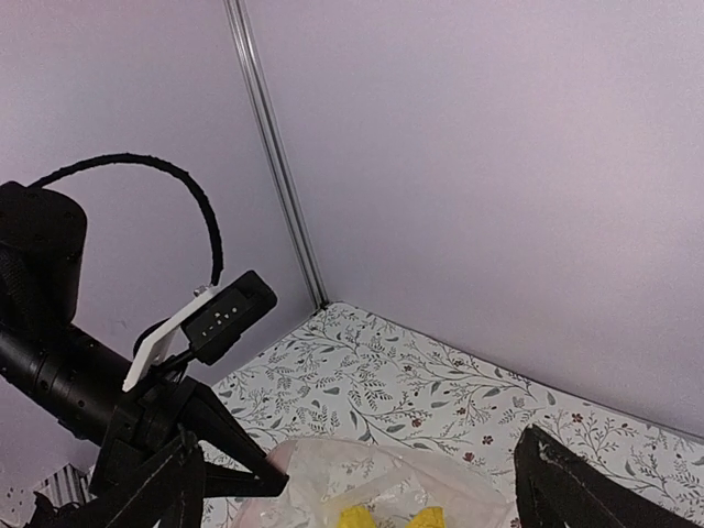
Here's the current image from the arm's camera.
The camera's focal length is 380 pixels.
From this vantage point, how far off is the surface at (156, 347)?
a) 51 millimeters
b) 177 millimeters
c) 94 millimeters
b)
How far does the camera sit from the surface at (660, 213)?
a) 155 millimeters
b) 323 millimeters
b)
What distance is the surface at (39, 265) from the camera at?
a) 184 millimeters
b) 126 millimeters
b)
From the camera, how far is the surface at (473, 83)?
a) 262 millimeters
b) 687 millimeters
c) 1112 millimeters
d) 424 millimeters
d)
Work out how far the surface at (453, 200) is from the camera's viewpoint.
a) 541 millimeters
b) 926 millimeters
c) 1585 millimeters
a)
